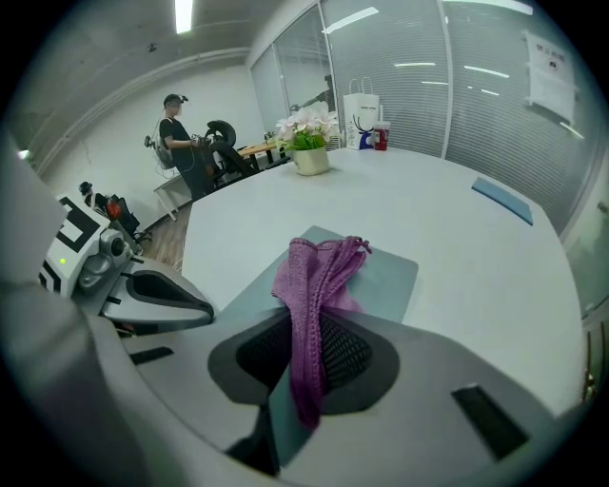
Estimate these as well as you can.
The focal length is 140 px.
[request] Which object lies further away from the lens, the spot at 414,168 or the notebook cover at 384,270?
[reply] spot at 414,168
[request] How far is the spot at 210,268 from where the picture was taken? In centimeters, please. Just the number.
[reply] 20.1
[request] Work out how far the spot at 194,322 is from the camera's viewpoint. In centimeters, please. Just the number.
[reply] 10.6
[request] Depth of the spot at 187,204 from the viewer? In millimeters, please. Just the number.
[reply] 2695
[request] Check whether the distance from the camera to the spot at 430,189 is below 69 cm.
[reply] yes
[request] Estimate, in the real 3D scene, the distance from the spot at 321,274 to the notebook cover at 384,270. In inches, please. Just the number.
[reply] 3.4
